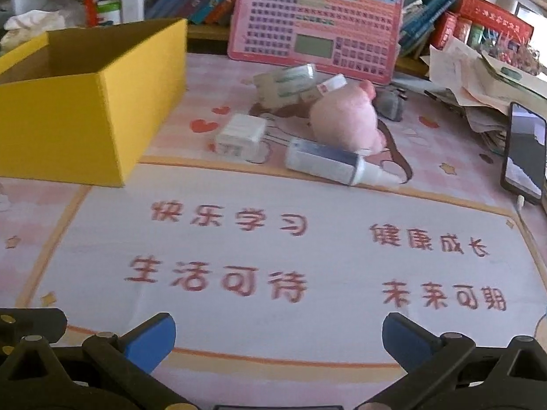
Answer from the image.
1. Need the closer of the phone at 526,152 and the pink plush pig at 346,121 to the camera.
Looks like the pink plush pig.
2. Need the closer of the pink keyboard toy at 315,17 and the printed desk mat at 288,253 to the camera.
Looks like the printed desk mat.
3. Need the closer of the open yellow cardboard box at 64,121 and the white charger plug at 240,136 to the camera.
Looks like the open yellow cardboard box.
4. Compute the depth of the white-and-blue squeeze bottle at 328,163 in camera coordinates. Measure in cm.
Maybe 31.4cm.
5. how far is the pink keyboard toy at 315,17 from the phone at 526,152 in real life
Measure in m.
~0.436m
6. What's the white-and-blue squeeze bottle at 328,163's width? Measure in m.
That'd be about 0.034m.
